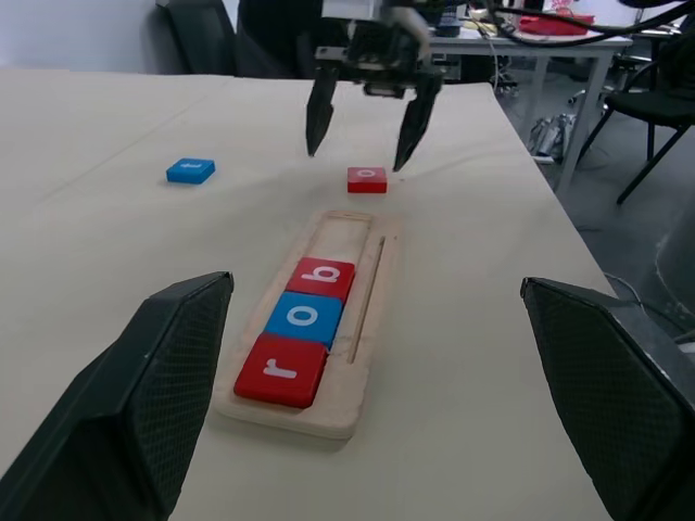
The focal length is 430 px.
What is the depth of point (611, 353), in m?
0.069
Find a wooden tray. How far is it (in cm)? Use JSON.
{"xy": [363, 239], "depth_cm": 28.3}
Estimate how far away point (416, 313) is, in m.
0.232
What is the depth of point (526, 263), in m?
0.272
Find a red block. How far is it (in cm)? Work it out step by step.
Pixel: (280, 373)
Opposite edges: (245, 363), (319, 377)
Span in the image = √((319 - 245)² + (377 - 363)²) = 75 px
True span ≈ 3.2 cm
Distance from the camera = focal length × true span / span in the image = 430 × 3.2 / 75 = 18.3 cm
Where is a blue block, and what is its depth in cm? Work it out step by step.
Pixel: (305, 317)
Opposite edges: (275, 308), (337, 324)
Span in the image = √((337 - 275)² + (324 - 308)²) = 64 px
True span ≈ 3.2 cm
Distance from the camera = focal length × true span / span in the image = 430 × 3.2 / 64 = 21.5 cm
